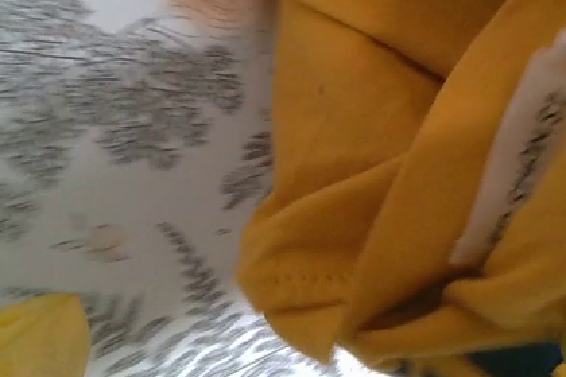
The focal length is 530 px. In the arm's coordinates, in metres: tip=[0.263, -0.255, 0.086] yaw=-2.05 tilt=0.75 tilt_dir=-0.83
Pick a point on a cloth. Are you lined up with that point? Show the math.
Cloth: at (404, 63)
Spot straight below the gripper: (290, 303)
Gap right in the picture ≈ 0.031 m
Gap up in the picture ≈ 0.058 m
Picture right, in the arm's axes = (cos(yaw), sin(yaw)) = (cos(-2.05), sin(-2.05)) = (-0.461, -0.887)
Picture up, in the arm's axes = (-sin(yaw), cos(yaw)) = (0.887, -0.461)
Move = gap right × picture right + gap up × picture up = 0.031 × (-0.461, -0.887) + 0.058 × (0.887, -0.461) = (0.037, -0.054) m
Target = tip + move = (0.263, -0.255) + (0.037, -0.054) = (0.300, -0.309) m
Distance to move = √(0.037² + (-0.054)²) = 0.065 m
Lined up (within 0.02 m)? 0.065 ≥ 0.02, so no
